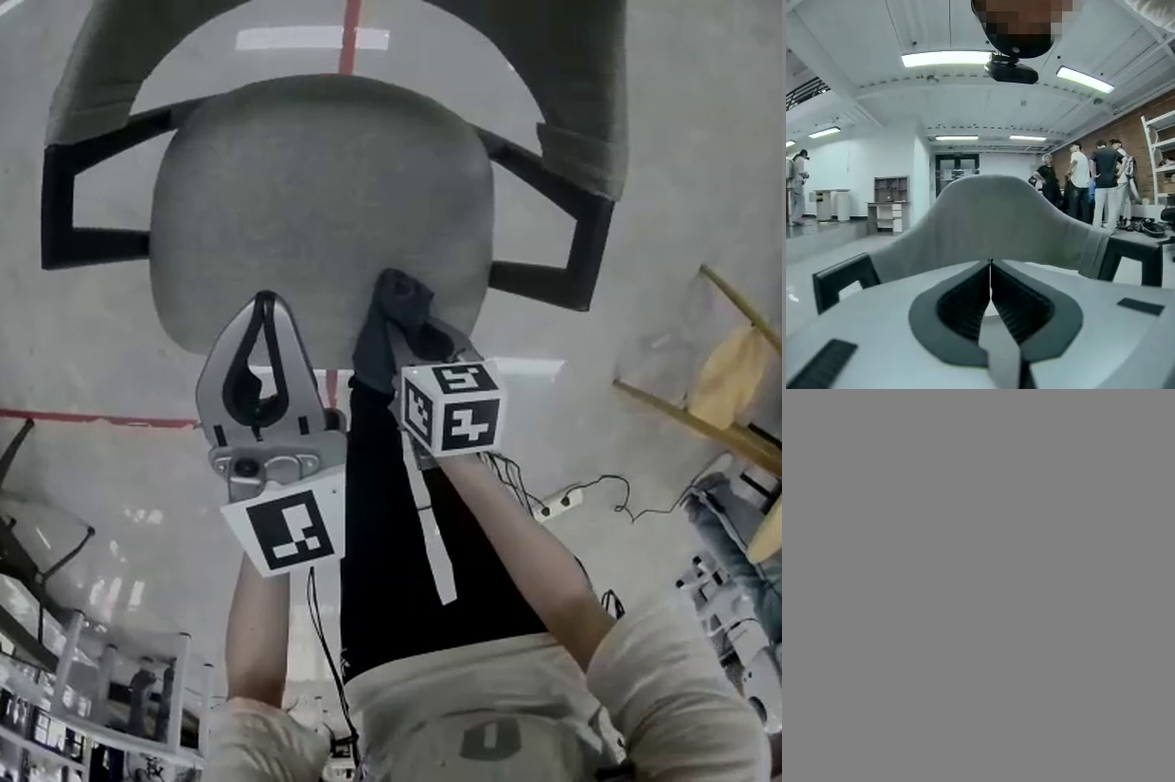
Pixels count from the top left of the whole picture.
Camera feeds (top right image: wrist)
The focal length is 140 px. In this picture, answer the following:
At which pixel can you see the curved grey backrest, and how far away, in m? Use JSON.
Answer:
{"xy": [996, 215], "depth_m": 0.397}

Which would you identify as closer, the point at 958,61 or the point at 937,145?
the point at 958,61

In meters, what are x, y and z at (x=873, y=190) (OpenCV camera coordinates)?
(-2.606, -0.083, 3.001)

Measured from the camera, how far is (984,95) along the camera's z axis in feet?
8.627

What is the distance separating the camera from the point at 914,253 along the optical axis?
304mm

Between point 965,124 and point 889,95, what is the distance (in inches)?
86.33

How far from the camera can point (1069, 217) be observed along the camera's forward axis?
319 millimetres

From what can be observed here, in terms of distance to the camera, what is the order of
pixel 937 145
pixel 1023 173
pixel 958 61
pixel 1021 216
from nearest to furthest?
pixel 1021 216
pixel 958 61
pixel 937 145
pixel 1023 173

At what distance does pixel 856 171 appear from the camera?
2950mm

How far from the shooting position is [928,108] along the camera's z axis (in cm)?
295.9

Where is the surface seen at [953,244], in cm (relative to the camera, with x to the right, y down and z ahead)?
(-7.2, 13.2, 36.5)

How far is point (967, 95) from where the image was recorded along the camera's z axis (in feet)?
8.568

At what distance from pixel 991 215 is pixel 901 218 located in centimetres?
294.7

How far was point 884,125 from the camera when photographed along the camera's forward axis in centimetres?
308.1

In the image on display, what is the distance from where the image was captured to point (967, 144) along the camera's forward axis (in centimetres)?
440.4

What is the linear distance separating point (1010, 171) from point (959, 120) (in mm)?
2532

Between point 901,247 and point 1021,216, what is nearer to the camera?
point 901,247

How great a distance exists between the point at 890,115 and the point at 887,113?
104mm
